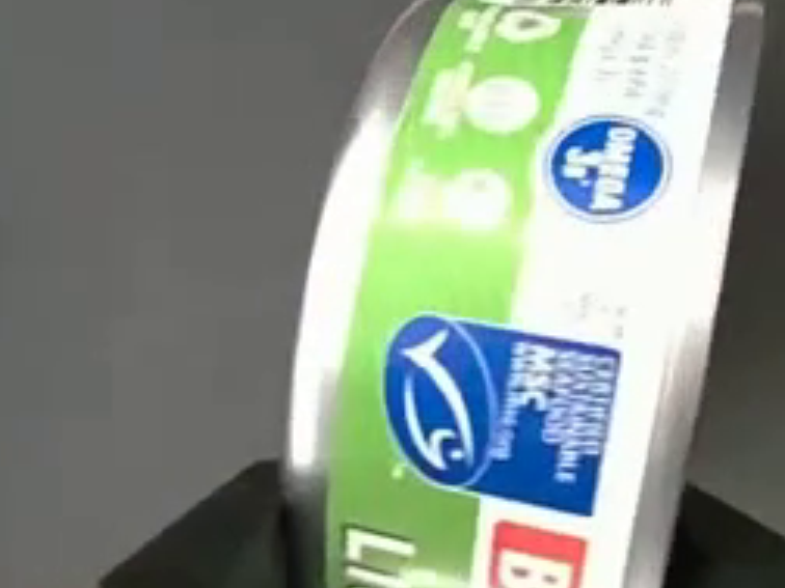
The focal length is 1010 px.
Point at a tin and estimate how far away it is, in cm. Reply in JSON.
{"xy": [537, 169], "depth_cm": 8.1}
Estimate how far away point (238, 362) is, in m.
0.199
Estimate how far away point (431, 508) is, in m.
0.084
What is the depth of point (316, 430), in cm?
8.7
